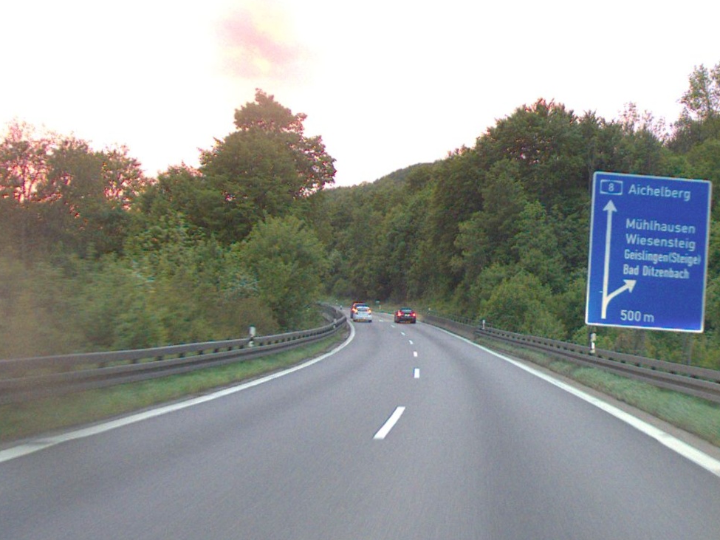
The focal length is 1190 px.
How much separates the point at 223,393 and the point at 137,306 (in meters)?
12.3

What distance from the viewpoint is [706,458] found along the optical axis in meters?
13.9

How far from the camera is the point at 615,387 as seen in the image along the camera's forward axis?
27166 mm

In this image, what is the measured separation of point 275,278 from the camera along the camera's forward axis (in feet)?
197

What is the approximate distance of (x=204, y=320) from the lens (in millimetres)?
44753

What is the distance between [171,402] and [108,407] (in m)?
3.46

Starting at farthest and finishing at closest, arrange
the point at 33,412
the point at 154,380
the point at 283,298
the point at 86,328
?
1. the point at 283,298
2. the point at 86,328
3. the point at 154,380
4. the point at 33,412

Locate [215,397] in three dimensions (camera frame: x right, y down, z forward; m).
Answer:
(-2.90, 2.47, 24.63)

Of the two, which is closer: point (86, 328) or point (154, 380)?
point (154, 380)

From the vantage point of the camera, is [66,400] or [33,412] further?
[66,400]

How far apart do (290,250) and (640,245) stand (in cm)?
2955

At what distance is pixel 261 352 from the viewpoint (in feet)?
121

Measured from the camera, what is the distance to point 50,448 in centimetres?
1488

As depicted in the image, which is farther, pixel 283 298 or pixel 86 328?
pixel 283 298

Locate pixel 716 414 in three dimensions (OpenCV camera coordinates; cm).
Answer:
(525, 203, 1706)

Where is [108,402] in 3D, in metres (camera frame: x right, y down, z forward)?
(-4.02, 2.05, 19.85)

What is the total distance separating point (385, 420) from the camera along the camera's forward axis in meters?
19.3

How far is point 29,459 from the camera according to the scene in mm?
13672

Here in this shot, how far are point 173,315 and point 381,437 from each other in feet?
83.2

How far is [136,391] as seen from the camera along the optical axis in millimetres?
22513

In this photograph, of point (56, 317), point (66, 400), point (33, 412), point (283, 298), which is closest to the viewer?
point (33, 412)

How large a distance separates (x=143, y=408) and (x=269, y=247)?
48.5 m

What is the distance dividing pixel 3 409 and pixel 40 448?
7.93ft
